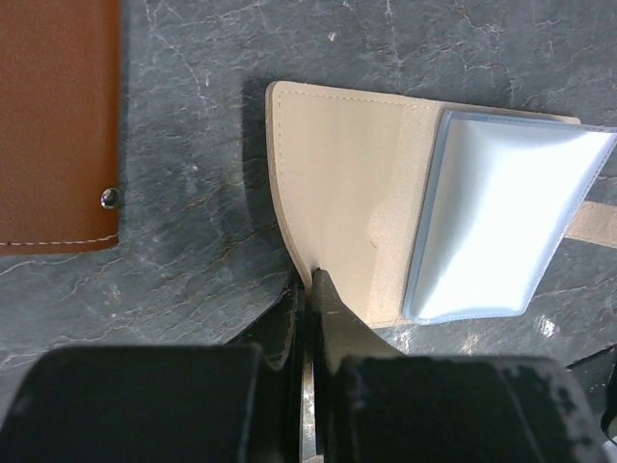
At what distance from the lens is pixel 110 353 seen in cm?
3.3

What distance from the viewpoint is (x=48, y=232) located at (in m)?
0.10

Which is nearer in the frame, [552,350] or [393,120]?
[393,120]

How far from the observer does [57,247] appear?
10.5 cm

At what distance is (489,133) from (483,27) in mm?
41

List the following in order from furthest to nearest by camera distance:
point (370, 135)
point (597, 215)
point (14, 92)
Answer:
point (597, 215) > point (370, 135) > point (14, 92)

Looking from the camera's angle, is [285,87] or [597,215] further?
[597,215]

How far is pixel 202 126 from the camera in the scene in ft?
0.40

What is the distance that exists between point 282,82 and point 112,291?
0.302 feet

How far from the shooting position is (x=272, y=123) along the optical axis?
4.92 inches

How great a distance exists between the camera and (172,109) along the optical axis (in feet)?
0.38

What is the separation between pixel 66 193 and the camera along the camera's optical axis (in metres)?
0.10

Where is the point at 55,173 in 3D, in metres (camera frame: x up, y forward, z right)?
(0.016, 0.099, -0.069)

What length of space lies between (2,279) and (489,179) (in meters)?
0.18

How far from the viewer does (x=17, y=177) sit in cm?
9.6

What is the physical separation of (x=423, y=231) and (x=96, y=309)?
5.26 inches

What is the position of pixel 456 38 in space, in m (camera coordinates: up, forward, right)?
(0.074, 0.143, 0.054)
